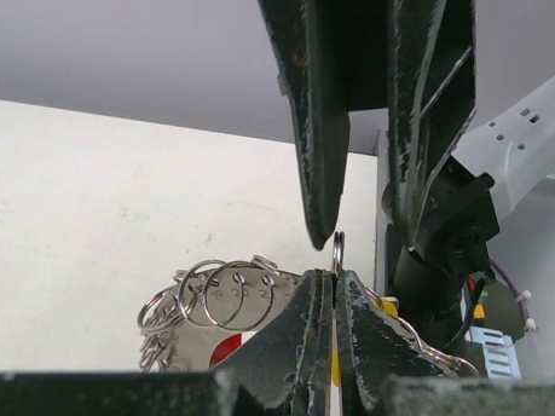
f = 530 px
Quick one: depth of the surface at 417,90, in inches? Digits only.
5.9
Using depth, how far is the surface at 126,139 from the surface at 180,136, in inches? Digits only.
2.5
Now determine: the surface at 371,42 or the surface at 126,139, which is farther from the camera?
surface at 126,139
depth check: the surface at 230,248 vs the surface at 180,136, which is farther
surface at 180,136
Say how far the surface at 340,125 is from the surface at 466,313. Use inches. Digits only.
12.3
